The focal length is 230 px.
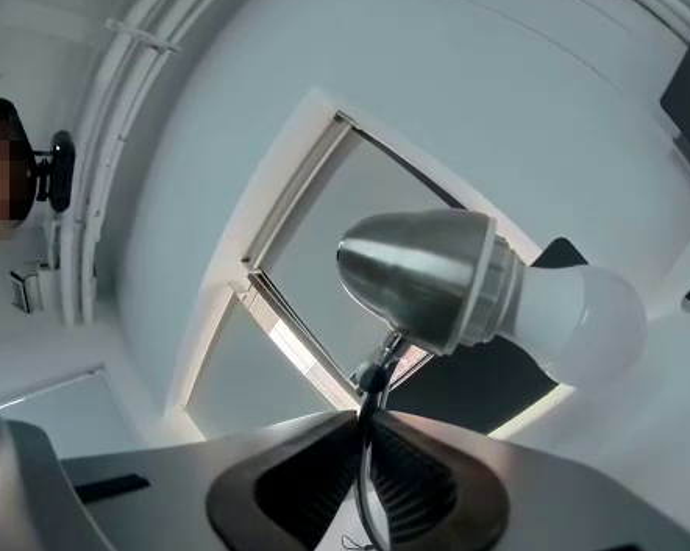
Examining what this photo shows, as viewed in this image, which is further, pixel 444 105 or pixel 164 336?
pixel 164 336

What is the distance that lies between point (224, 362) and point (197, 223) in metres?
0.72

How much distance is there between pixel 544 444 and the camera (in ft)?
0.91

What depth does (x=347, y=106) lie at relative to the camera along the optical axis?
0.65 metres

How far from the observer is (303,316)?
0.94m

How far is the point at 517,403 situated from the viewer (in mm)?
377

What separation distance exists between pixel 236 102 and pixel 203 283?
73.6 cm

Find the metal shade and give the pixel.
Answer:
(420, 272)

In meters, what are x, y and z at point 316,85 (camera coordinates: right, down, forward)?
(-0.100, -0.590, 0.640)

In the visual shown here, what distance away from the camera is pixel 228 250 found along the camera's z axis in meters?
0.92

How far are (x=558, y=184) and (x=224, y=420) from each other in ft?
6.09

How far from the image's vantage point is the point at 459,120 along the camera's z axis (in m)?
0.47

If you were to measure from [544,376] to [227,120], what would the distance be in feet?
4.22

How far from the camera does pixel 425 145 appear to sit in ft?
1.67

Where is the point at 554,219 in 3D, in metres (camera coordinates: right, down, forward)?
(0.439, -0.132, 0.388)

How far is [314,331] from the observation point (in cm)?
92.6

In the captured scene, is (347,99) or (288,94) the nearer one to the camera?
(347,99)

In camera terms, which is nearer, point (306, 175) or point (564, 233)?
point (564, 233)
